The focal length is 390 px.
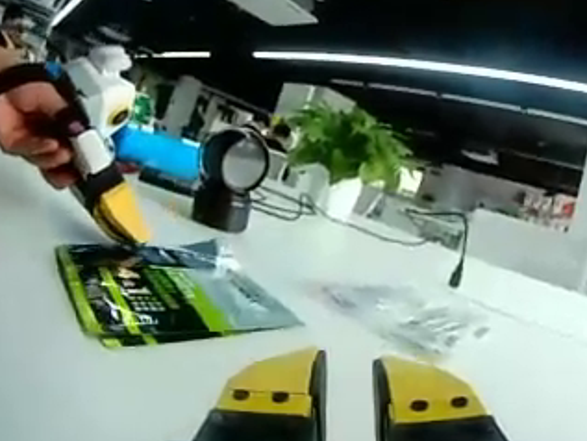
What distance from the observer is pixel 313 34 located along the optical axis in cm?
458.7

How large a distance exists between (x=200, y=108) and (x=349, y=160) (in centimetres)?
495.9

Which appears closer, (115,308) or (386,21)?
(115,308)

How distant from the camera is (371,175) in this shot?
3.313 ft

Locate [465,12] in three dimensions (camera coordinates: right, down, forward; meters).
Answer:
(1.532, -1.894, 2.960)

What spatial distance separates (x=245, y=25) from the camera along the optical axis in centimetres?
490.3

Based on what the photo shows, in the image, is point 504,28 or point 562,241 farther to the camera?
point 504,28

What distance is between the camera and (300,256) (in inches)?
20.39

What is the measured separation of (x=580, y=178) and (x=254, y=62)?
184.87 inches

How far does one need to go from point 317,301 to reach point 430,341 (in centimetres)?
10.9

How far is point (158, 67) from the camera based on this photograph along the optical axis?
18.271 feet

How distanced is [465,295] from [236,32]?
5.486 metres

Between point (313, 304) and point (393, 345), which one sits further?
point (313, 304)

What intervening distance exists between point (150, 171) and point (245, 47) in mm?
4925

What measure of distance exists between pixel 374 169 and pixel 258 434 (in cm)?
97.8

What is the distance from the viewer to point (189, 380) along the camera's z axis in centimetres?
18.1

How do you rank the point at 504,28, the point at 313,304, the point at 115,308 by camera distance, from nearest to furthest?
the point at 115,308
the point at 313,304
the point at 504,28

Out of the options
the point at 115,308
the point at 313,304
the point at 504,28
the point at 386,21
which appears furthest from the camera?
the point at 386,21

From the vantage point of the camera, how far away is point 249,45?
16.467 feet

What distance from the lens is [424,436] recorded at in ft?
0.231

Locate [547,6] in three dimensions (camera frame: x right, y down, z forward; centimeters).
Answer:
(200.9, -170.5, 232.6)

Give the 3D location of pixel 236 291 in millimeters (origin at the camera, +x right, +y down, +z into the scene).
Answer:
(-45, 55, 298)

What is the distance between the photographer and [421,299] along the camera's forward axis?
0.461 meters
